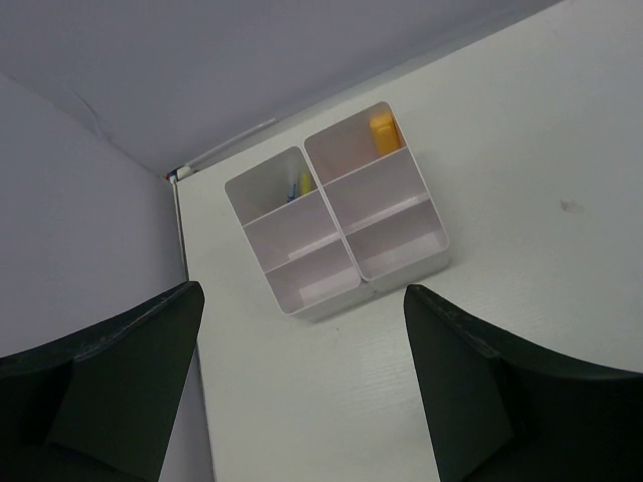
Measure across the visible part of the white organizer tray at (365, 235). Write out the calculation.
Real span: about 20.9 cm
Opposite edges: (256, 257), (423, 179)
Span in pixels = sqrt((423 - 256)^2 + (257 - 179)^2) = 184 px
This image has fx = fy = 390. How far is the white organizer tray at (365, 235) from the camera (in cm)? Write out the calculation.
Depth = focal length * real span / span in pixels = 390 * 20.9 / 184 = 44.3 cm
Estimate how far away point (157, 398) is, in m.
0.111
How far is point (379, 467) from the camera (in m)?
0.408
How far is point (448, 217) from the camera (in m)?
0.463
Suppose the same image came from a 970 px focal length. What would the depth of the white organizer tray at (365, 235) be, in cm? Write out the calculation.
Depth = focal length * real span / span in pixels = 970 * 20.9 / 184 = 110.2 cm
